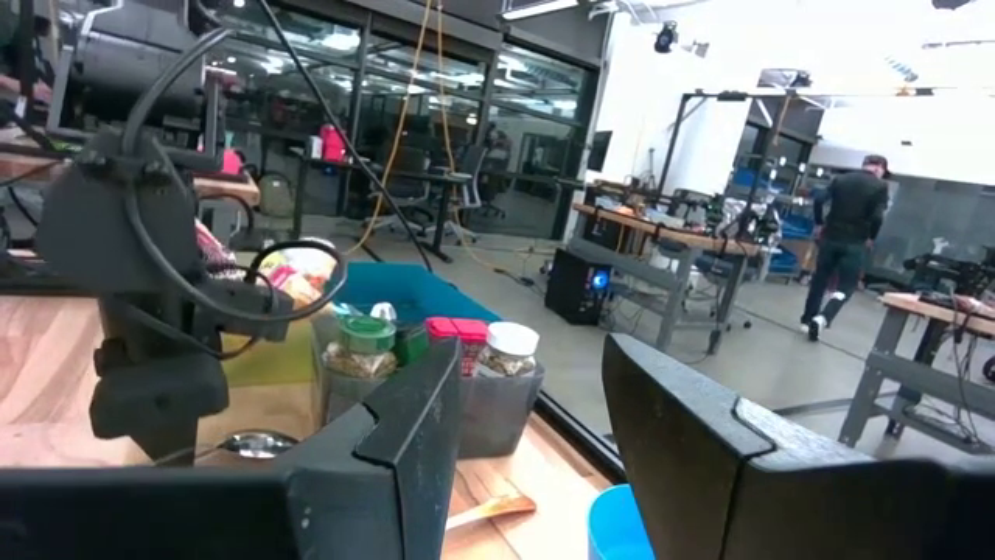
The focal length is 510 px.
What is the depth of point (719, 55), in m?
4.93
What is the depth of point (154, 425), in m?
0.26
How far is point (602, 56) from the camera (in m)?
5.32
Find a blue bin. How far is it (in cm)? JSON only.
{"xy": [616, 531], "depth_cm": 34.5}
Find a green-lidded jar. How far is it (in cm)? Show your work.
Pixel: (367, 333)
Edges: (339, 335), (394, 335)
Span in pixels = 394 - 339 = 55 px
Real span: about 4.1 cm
Distance = focal length * real span / span in pixels = 510 * 4.1 / 55 = 38.0 cm
